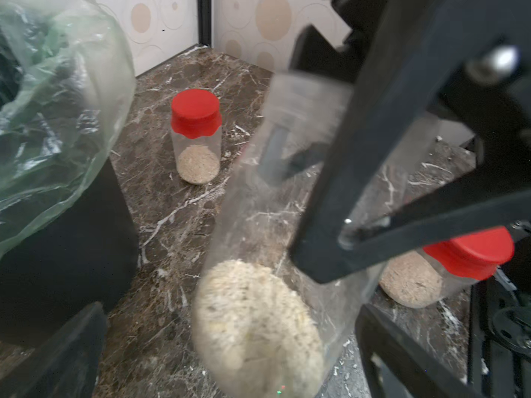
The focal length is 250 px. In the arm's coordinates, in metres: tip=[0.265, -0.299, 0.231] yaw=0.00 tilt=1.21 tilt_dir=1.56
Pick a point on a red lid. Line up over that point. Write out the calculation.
Red lid: at (472, 254)
Going straight down, the gripper lands at: (229, 329)
Error right in the image ≈ 0.216 m
Error up in the image ≈ 0.073 m
Image right, in the arm's axes = (cos(yaw), sin(yaw)) = (cos(0.00), sin(0.00)) = (1.000, 0.000)
Image up, in the arm's axes = (-sin(yaw), cos(yaw)) = (0.000, 1.000)
Move = error right × image right + error up × image up = 0.216 × (1.000, 0.000) + 0.073 × (0.000, 1.000) = (0.216, 0.073) m
New position = tip + move = (0.265, -0.299) + (0.216, 0.073) = (0.481, -0.226) m
Length of the move = √(0.216² + 0.073²) = 0.228 m
Lined up to begin with (within 0.02 m)? 0.228 ≥ 0.02, so no
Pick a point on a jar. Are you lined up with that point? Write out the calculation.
Jar: at (194, 104)
Going straight down, the gripper lands at: (229, 329)
Error right in the image ≈ -0.045 m
Error up in the image ≈ 0.261 m
Image right, in the arm's axes = (cos(yaw), sin(yaw)) = (cos(0.00), sin(0.00)) = (1.000, 0.000)
Image up, in the arm's axes = (-sin(yaw), cos(yaw)) = (0.000, 1.000)
Move = error right × image right + error up × image up = -0.045 × (1.000, 0.000) + 0.261 × (0.000, 1.000) = (-0.045, 0.261) m
New position = tip + move = (0.265, -0.299) + (-0.045, 0.261) = (0.220, -0.038) m
Length of the move = √((-0.045)² + 0.261²) = 0.265 m
Lined up (within 0.02 m)? 0.265 ≥ 0.02, so no
